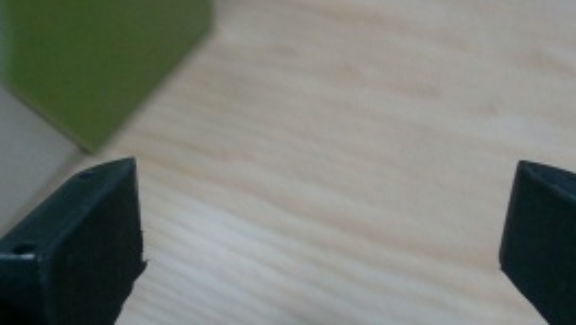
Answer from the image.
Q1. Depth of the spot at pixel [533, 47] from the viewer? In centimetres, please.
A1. around 31.7 cm

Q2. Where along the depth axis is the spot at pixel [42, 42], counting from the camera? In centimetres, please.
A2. around 16.5 cm

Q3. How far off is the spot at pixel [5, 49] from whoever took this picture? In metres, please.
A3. around 0.152 m

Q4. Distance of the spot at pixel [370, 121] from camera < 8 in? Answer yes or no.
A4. no

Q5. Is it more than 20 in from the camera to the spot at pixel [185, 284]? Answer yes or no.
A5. no

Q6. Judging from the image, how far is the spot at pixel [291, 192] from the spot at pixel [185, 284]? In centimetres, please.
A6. around 6.3 cm

